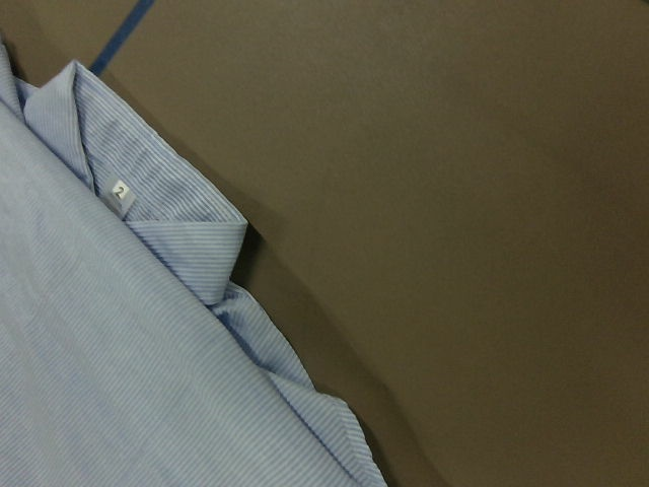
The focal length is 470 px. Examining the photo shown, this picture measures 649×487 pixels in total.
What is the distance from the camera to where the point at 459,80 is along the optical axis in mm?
224

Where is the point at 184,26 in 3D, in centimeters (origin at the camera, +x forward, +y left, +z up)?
(27.4, 8.3, 12.6)

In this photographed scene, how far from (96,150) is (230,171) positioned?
0.092m

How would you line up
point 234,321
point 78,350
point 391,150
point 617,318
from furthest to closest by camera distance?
1. point 78,350
2. point 234,321
3. point 391,150
4. point 617,318

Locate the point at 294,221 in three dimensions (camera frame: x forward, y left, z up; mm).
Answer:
(249, 17, 11)

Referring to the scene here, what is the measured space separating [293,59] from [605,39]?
148mm

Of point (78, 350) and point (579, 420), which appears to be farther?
point (78, 350)

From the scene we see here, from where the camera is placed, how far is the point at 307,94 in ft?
0.816

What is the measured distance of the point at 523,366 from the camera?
211mm

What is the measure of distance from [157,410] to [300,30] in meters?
0.223

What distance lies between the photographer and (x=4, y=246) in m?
0.313

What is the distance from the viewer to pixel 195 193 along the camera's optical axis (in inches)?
10.53

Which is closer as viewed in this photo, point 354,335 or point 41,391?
point 354,335

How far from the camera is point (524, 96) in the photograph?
214 mm

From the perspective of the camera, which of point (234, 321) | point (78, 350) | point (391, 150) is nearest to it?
point (391, 150)

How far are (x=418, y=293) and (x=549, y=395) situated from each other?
0.072 meters

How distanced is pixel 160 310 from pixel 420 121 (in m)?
0.165

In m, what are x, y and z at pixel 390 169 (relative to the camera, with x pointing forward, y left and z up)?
(0.233, -0.032, 0.036)

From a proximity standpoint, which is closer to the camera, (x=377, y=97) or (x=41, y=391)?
(x=377, y=97)

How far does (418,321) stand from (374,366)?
0.032m

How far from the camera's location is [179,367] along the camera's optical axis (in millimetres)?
251

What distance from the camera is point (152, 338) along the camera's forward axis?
10.32 inches

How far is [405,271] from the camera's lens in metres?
0.229
